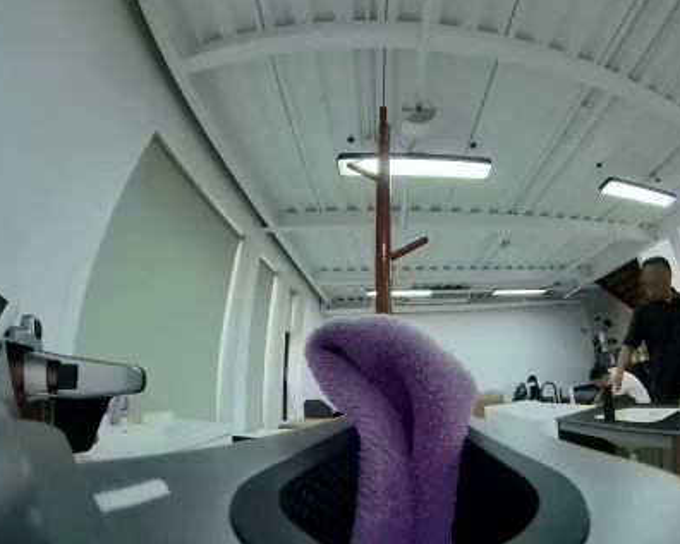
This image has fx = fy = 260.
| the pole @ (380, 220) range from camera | 53 centimetres |
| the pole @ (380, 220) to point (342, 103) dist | 162 centimetres |
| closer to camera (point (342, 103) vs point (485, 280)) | point (342, 103) |
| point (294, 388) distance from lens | 361 centimetres |
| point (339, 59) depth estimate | 143 centimetres |
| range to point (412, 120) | 140 centimetres |
